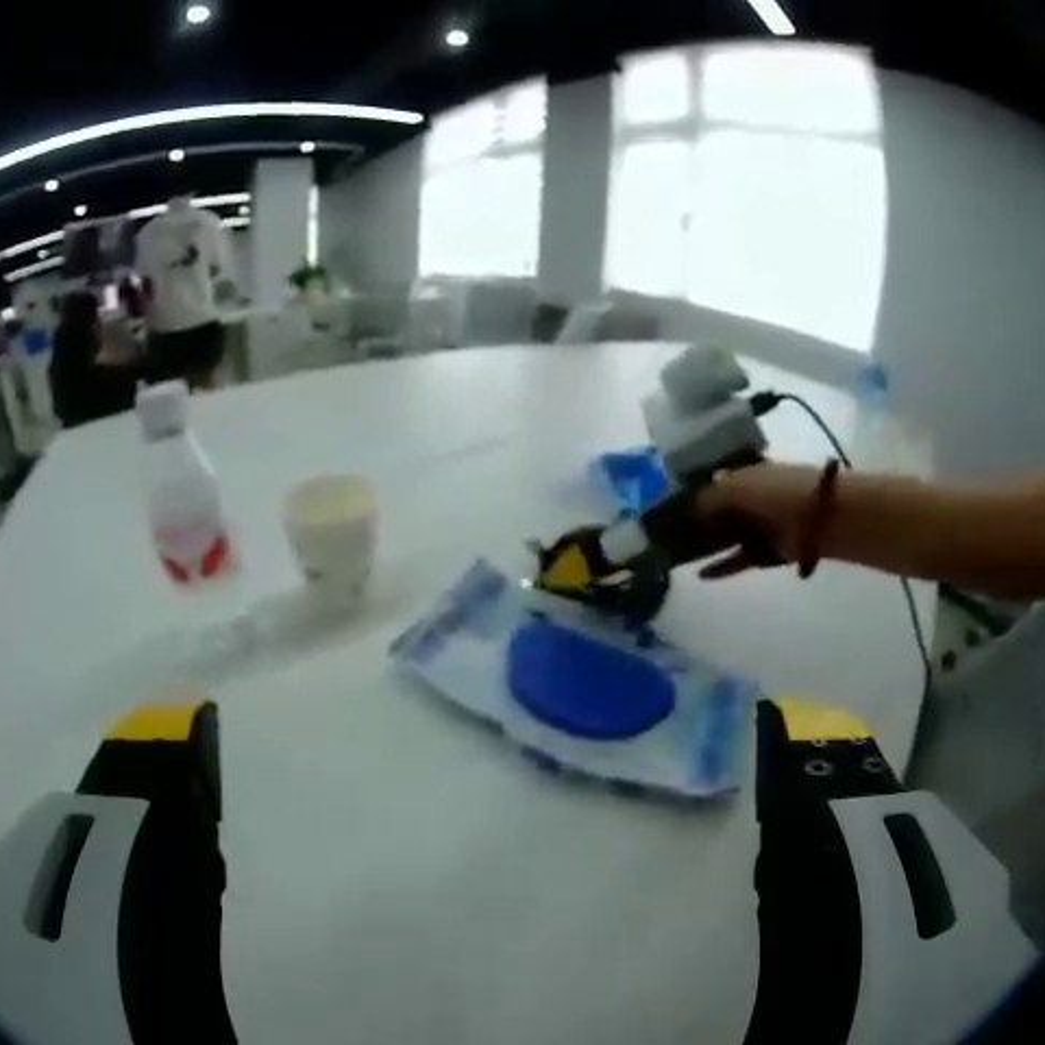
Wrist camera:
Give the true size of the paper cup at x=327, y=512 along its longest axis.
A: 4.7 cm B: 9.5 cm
B: 9.5 cm
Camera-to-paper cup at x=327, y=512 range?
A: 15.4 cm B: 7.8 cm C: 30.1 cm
C: 30.1 cm
